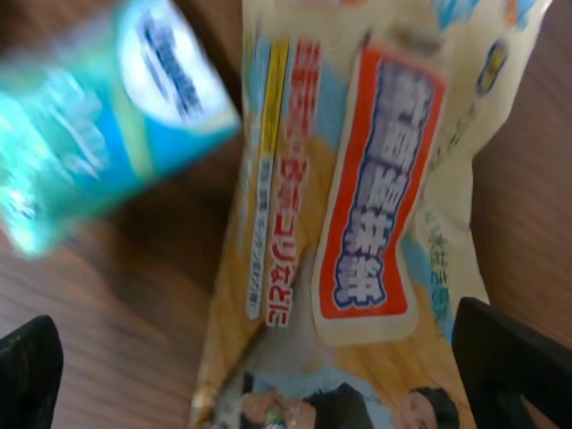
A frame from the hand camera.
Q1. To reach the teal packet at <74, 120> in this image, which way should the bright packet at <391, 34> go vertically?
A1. Down.

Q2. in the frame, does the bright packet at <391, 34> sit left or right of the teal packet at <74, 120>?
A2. Right.

